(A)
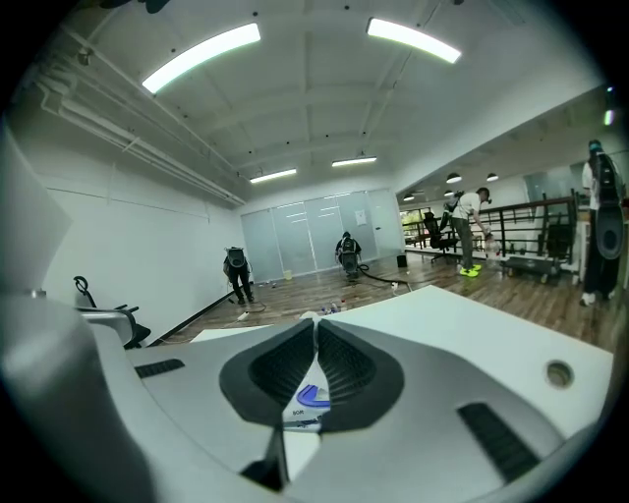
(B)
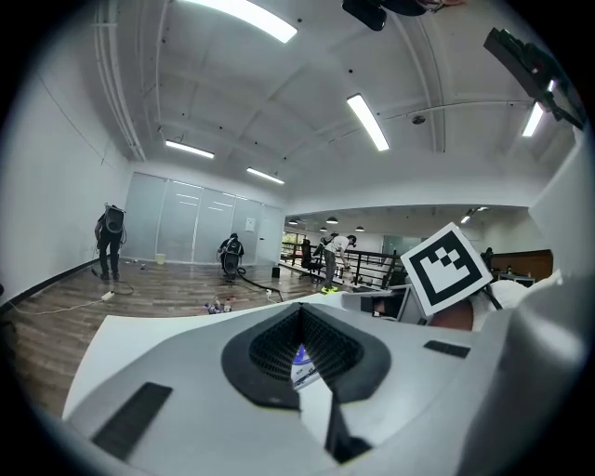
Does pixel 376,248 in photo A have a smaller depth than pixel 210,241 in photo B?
no
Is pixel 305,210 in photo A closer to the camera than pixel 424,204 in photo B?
no
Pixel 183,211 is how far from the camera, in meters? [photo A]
2.33 m
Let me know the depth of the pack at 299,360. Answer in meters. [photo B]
0.22 m
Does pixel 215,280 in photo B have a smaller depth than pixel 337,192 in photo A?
yes
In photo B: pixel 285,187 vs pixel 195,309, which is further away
pixel 285,187
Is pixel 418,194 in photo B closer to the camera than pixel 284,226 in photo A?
yes
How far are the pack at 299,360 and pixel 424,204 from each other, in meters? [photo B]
3.30 m
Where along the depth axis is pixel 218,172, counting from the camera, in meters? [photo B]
3.71 m
